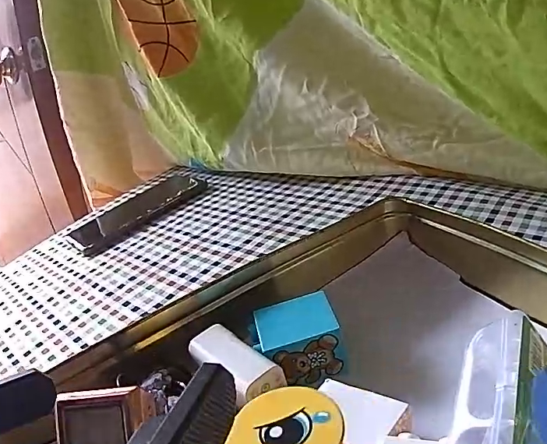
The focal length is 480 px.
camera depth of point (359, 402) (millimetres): 177
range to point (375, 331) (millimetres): 244
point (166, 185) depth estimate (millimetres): 551
